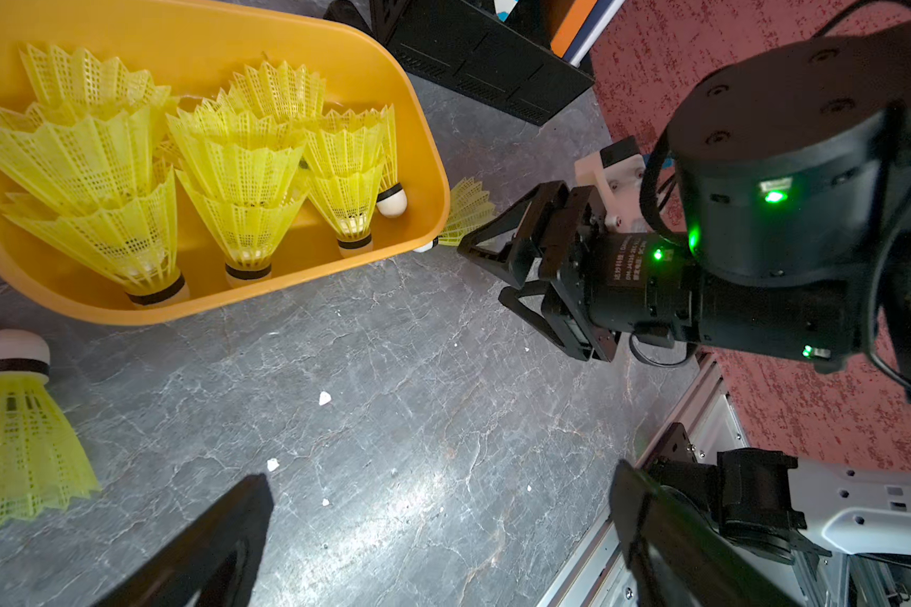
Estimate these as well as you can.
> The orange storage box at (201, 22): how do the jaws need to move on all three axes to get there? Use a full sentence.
The displacement from the fingertips to the orange storage box at (201, 22) in the end-effector frame is 0.142 metres to the left, 0.124 metres up and 0.193 metres forward.
